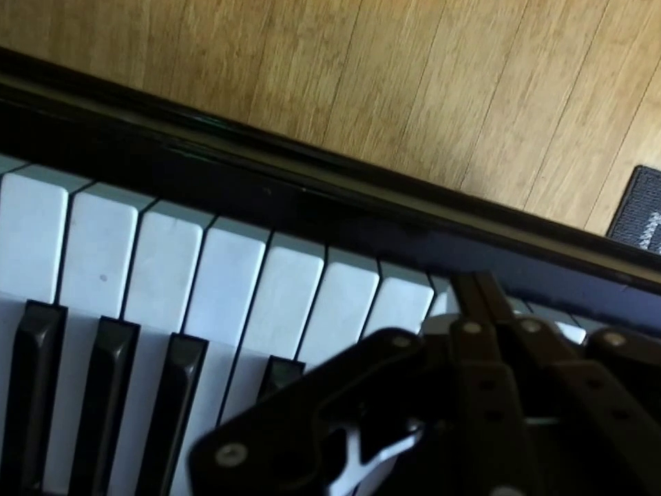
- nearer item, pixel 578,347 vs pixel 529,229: Pixel 578,347
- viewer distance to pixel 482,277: 0.158 m
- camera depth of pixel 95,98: 0.222 m
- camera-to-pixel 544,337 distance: 0.119 m
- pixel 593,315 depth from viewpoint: 0.217 m
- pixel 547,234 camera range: 0.242 m
